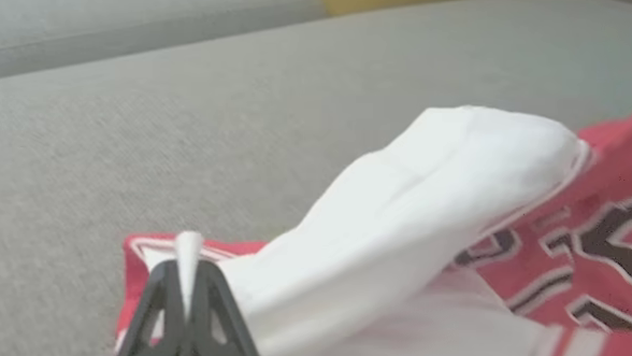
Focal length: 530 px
Prompt: What is the depth value of the spot at (87,75)? Give it in cm.
Response: 35.2 centimetres

Prompt: whether the spot at (504,34) is farther from the viewer than the spot at (106,248)
Response: yes

Prompt: What is the depth value of the spot at (407,42)? Give it in cm.
Response: 46.1 centimetres

Prompt: Which is the closer of the two, the spot at (347,196) or the spot at (545,36)?
Response: the spot at (347,196)

Prompt: what is distance of the spot at (420,31) to the camera
Give it in cm.
Response: 49.1 centimetres

Prompt: What's the length of the vector from the spot at (504,34) to the spot at (87,75)? Give it in cm.
Response: 35.1 centimetres

